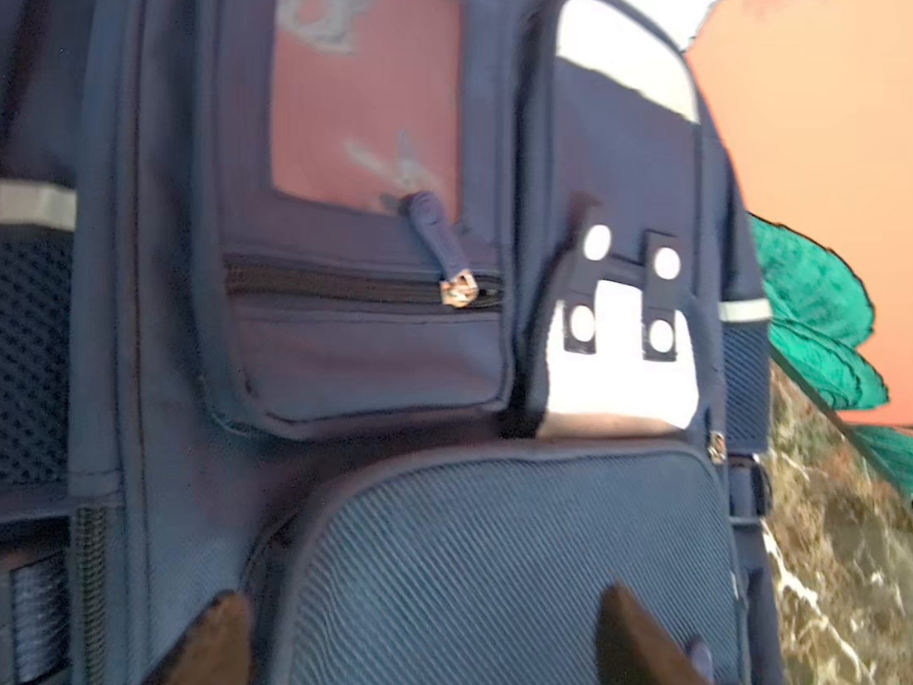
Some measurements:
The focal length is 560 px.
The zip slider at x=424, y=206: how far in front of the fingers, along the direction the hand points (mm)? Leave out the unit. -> 117
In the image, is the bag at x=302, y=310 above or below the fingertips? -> above
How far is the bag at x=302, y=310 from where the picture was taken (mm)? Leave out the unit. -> 158
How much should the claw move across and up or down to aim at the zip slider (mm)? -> right: 4; up: 31
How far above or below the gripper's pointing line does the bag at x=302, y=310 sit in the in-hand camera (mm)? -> up: 15
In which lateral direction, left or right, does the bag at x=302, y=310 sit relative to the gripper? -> left
